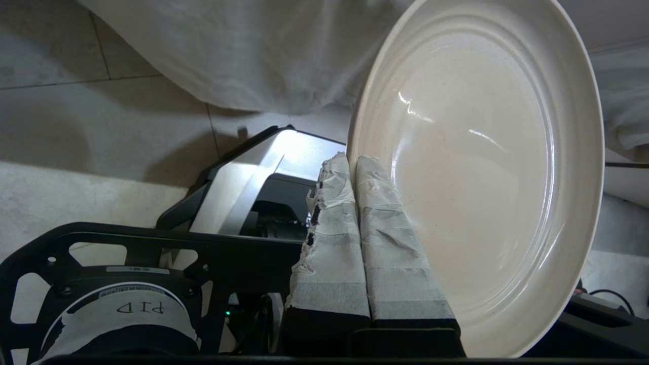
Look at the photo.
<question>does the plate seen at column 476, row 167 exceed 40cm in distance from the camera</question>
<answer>No</answer>
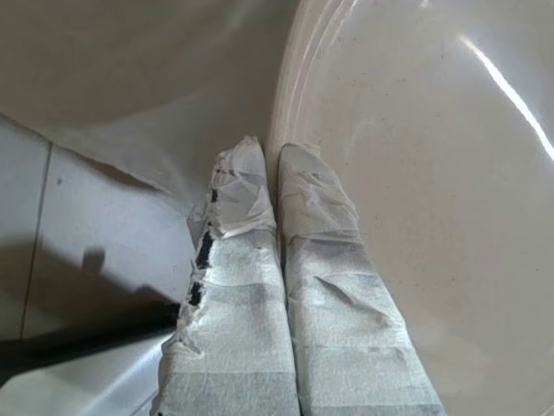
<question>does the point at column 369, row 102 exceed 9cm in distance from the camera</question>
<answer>Yes</answer>
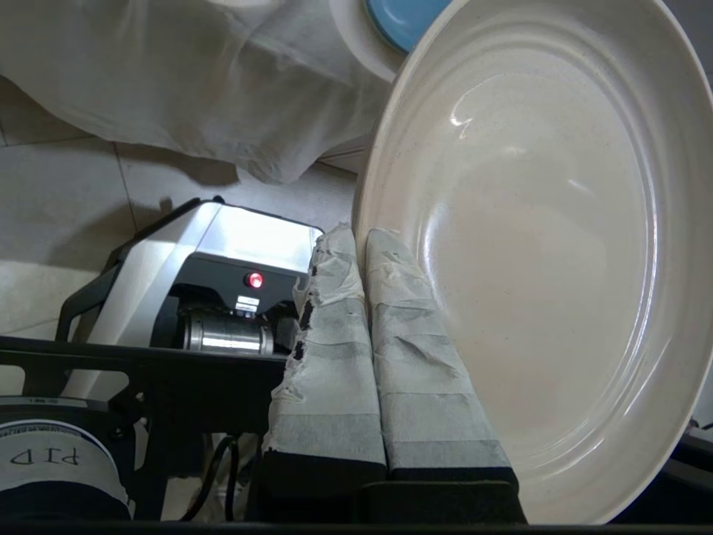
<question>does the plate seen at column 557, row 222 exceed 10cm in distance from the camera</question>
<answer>Yes</answer>
